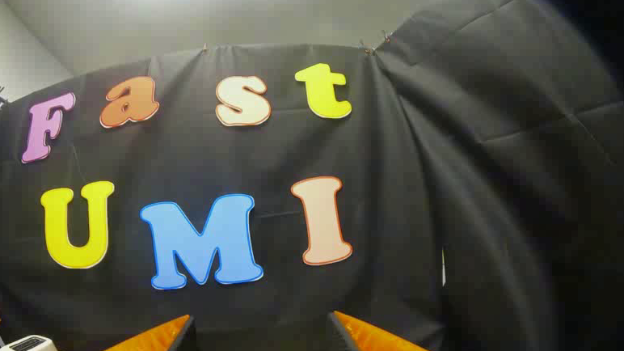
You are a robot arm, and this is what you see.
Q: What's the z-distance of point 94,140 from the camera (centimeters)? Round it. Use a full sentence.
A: Measured from the camera, point 94,140 is 62 centimeters away.
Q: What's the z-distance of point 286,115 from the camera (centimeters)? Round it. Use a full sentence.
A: Measured from the camera, point 286,115 is 84 centimeters away.
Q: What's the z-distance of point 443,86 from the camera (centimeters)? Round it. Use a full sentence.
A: Measured from the camera, point 443,86 is 73 centimeters away.
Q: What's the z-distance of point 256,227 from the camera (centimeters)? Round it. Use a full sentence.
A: Measured from the camera, point 256,227 is 71 centimeters away.
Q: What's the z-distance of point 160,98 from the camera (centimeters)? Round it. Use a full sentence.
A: Measured from the camera, point 160,98 is 73 centimeters away.
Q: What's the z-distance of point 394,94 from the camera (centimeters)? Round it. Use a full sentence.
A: Measured from the camera, point 394,94 is 94 centimeters away.
